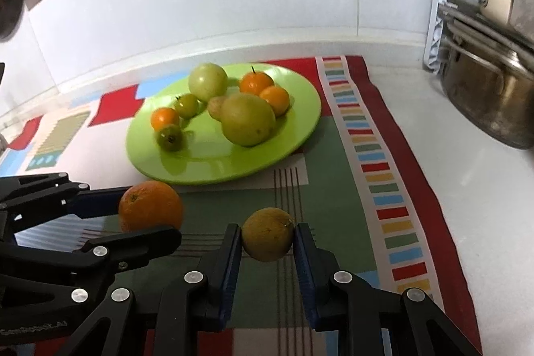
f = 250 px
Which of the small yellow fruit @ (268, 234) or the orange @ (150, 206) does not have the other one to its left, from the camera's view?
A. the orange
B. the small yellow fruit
A
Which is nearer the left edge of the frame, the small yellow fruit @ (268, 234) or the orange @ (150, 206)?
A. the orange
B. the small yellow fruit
A
